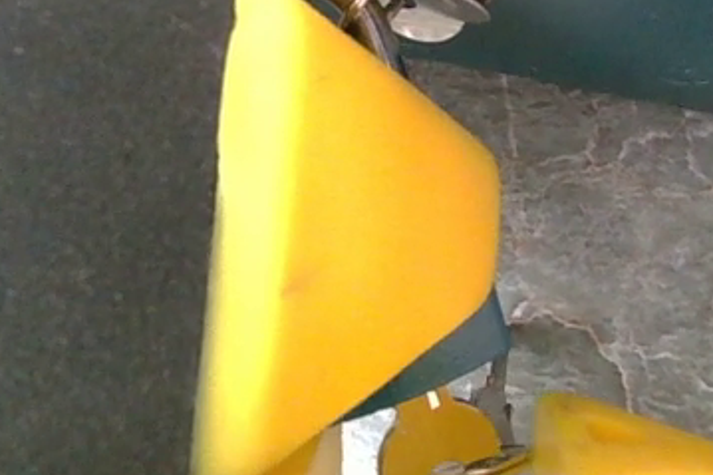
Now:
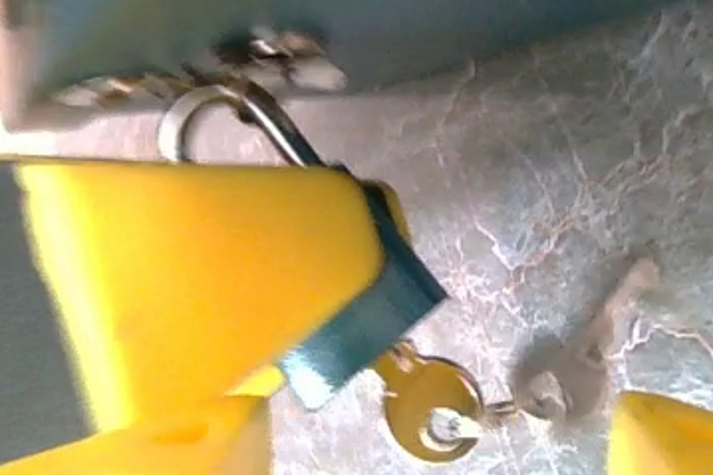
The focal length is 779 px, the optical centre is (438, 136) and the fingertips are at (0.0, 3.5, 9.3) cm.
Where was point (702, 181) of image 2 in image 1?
[648, 197]
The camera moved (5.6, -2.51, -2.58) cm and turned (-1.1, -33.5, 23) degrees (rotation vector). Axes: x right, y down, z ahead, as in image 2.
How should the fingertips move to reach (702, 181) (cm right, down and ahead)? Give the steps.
Same point in image 1: (648, 197)
Lens distortion: small
Corrected for the turn = (648, 197) rotated by (1.1, 33.5, -23) degrees = (1313, -42)
Shift in x = 1313 - 702 = 611 px
Pixels from centre = 1313 - 438 = 875 px
Depth = (focal length * move right - pixels from centre * move ahead) / shift = (779 * 5.6 - 875 * (-2.58)) / 611 = (4362.4 - (-2257.5)) / 611 = 6619.9 / 611 = 10.8 cm
Right of the camera = (x - centre x) * depth / focal length = (702 - 438) * 10.8 / 779 = 3.7 cm
Down from the camera = (y - centre y) * depth / focal length = (181 - 136) * 10.8 / 779 = 0.6 cm
From the fingertips = (right, down, depth) - fingertips = (3.7, 0.6, 10.8) - (0.0, 3.5, 9.3) = (3.7, -2.9, 1.5) cm
Would the fingertips close on that exact spot? no
